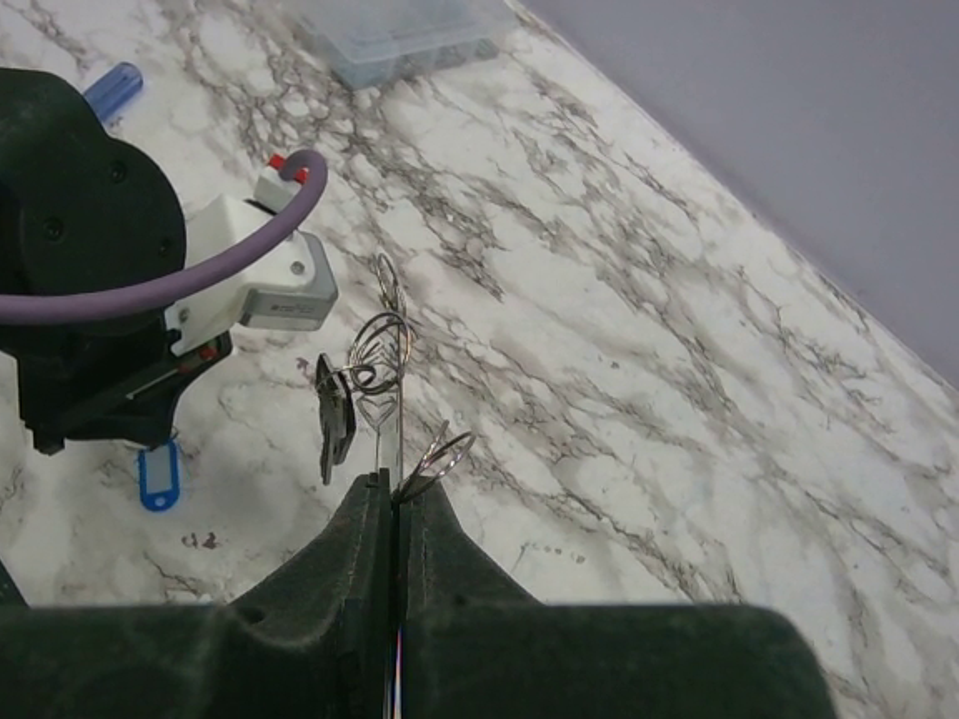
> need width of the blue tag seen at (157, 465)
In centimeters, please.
2.2
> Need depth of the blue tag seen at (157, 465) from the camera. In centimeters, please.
39.0
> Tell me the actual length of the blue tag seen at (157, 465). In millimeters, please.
38
